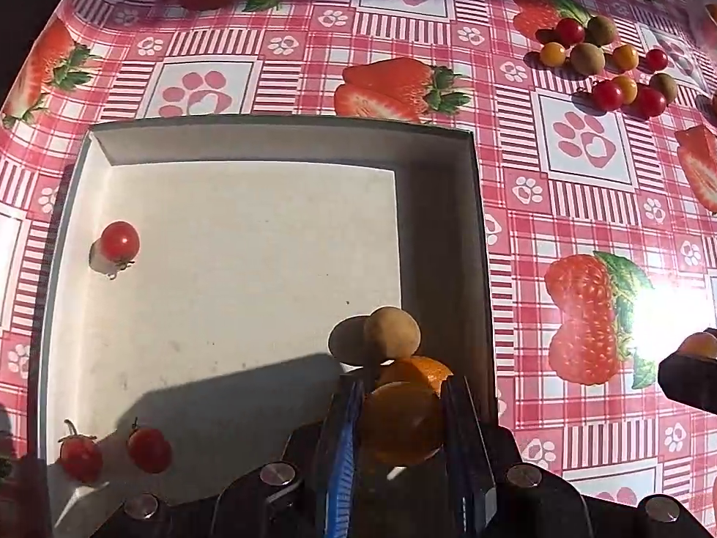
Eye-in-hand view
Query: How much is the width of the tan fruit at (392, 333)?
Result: 2.6 centimetres.
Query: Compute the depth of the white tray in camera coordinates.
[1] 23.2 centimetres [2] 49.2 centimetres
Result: 1
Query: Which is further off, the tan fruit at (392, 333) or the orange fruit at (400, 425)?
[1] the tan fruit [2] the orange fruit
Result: 1
